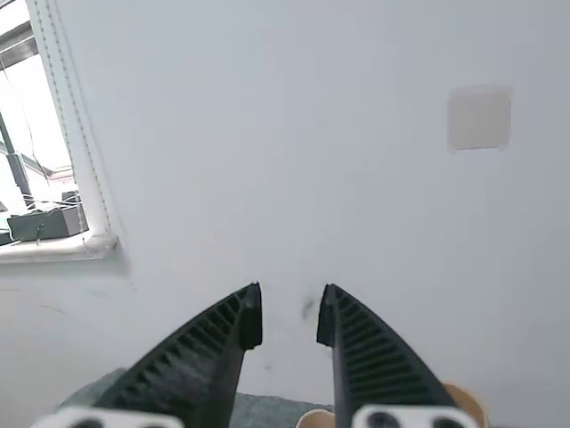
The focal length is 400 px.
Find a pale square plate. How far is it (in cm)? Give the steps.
Position in the image: (480, 119)
Edge pixels: (479, 85), (479, 148)
Size in pixels = 148 - 85 = 63 px
Physical size ~ 6.3 cm
Depth = focal length * physical size / size in pixels = 400 * 6.3 / 63 = 40.0 cm
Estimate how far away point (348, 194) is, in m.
0.485
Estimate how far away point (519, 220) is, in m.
0.422
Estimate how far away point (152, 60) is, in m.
0.531
